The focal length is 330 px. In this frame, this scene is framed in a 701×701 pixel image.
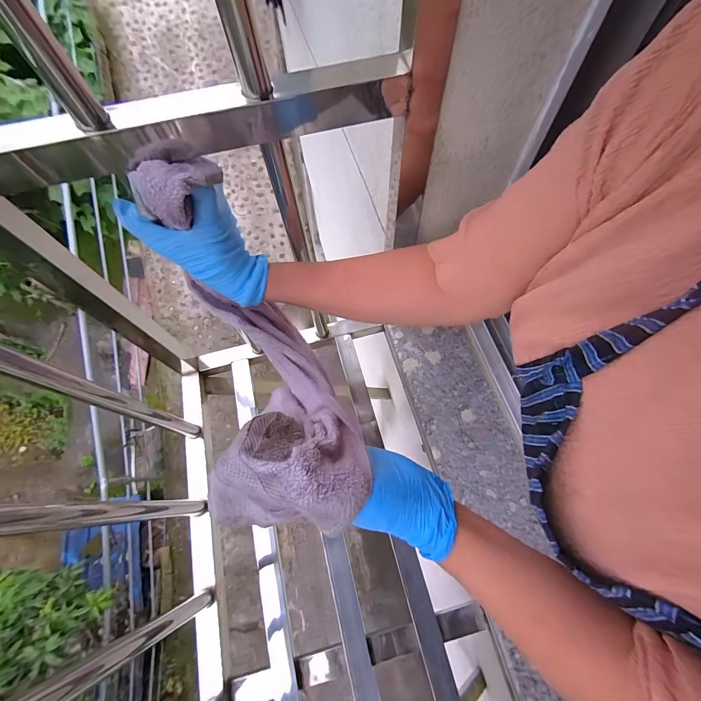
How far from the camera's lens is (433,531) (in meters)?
0.25

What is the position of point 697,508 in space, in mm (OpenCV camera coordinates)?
(162, 74, 154)

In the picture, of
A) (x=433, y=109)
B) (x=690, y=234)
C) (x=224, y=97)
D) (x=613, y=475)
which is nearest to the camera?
(x=690, y=234)

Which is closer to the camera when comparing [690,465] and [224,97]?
[690,465]

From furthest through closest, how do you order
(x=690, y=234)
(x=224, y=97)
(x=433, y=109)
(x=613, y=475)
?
1. (x=433, y=109)
2. (x=224, y=97)
3. (x=613, y=475)
4. (x=690, y=234)

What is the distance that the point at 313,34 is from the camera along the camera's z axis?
0.99m

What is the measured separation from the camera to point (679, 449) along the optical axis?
164 millimetres

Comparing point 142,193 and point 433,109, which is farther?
point 433,109

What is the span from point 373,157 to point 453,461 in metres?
0.47

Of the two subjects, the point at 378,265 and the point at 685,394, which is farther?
the point at 378,265

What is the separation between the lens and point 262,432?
0.27 m

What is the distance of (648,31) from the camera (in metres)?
0.24

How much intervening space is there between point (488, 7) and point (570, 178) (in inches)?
5.03

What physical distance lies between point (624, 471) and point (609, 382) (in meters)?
0.05

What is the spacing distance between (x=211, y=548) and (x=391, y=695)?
1.642 feet

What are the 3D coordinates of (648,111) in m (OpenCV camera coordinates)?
(0.146, -0.118, 0.162)

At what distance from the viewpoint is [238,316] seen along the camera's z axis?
369mm

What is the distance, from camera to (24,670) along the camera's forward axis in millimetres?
1697

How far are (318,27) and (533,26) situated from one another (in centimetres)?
104.8

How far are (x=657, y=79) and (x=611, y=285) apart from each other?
3.88 inches

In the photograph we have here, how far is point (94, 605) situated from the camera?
6.621 ft

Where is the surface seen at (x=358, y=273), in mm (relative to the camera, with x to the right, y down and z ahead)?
(9, -84, 363)

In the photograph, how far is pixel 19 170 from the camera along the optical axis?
0.821 ft
